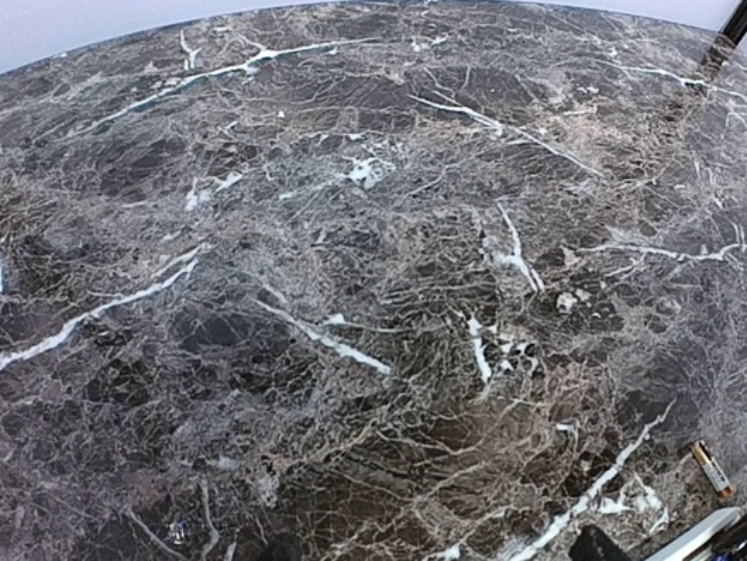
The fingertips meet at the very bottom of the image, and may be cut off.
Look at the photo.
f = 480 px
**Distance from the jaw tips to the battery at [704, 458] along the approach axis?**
Roughly 13.6cm ahead of the tips.

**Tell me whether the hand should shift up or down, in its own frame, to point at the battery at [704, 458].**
Go down.

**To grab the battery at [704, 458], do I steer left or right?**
Easy: right.

